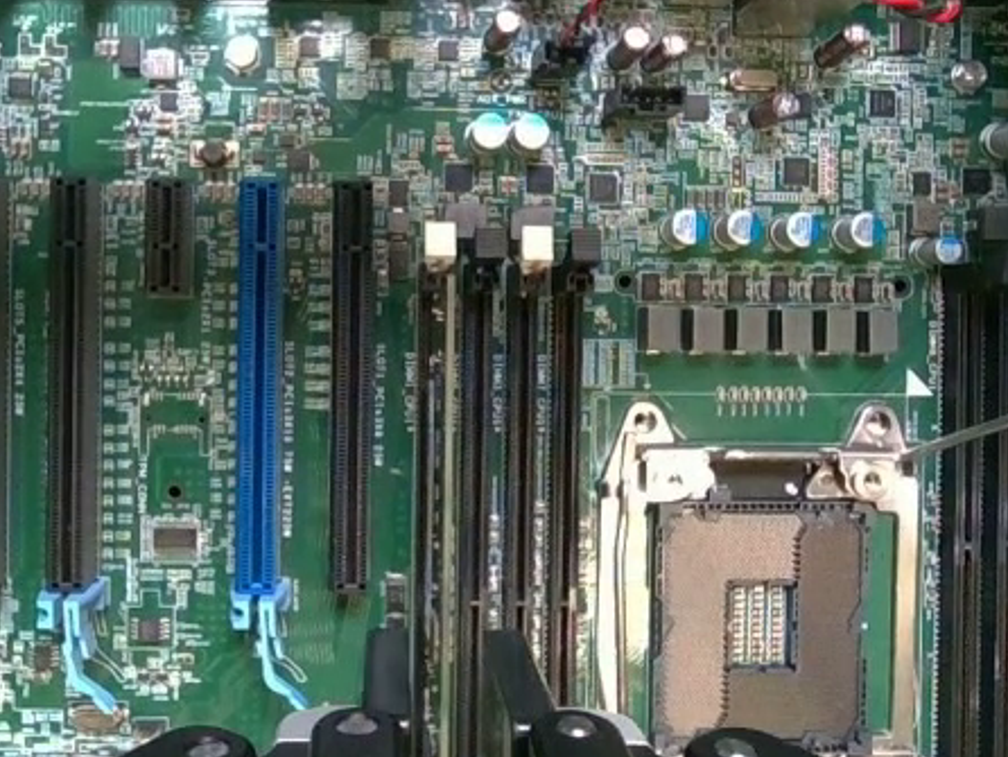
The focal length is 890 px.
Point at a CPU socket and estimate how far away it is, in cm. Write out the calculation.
Position in the image: (762, 611)
Endpoints: (597, 595), (918, 595)
Span in the image = 918 - 597 = 321 px
Actual span ≈ 7.8 cm
Distance from the camera = focal length · actual span / span in the image = 890 · 7.8 / 321 = 21.6 cm
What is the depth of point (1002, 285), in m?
0.19
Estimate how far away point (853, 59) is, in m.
0.21
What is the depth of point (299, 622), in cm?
20.4
